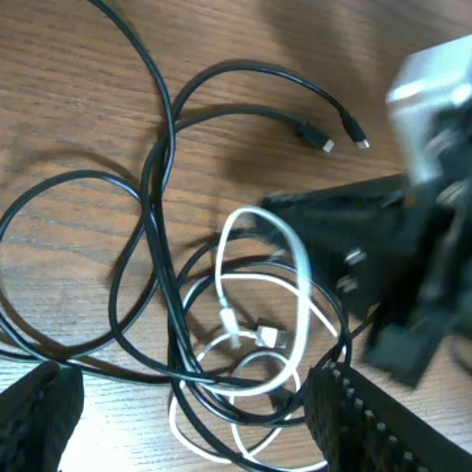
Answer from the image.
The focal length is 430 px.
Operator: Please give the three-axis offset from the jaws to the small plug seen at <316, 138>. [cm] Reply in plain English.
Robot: I'd say 8.5 cm right, 0.3 cm up and 22.8 cm forward.
